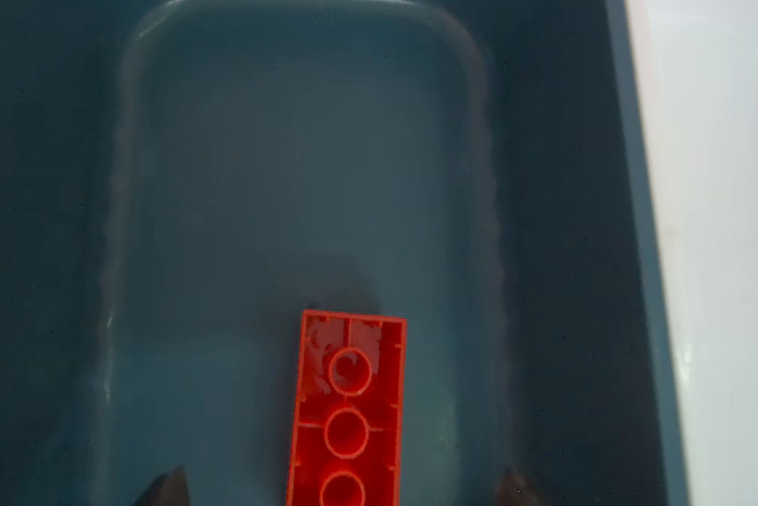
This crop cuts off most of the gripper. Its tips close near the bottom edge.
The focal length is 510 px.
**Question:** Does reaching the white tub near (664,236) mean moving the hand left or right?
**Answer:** Right.

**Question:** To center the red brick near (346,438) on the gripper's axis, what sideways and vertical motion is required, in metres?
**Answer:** Right 0.002 m / down 0.036 m.

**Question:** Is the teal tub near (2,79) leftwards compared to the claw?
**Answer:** Yes.

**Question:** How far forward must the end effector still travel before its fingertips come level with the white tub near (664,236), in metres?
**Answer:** 0.046 m.

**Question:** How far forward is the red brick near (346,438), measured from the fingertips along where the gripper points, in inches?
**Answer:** 1.7 in.

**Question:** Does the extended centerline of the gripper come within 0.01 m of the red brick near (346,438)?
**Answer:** No.

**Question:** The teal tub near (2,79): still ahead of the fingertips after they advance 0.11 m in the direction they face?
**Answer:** No.

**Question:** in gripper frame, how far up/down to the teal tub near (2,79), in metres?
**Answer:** Up 0.059 m.

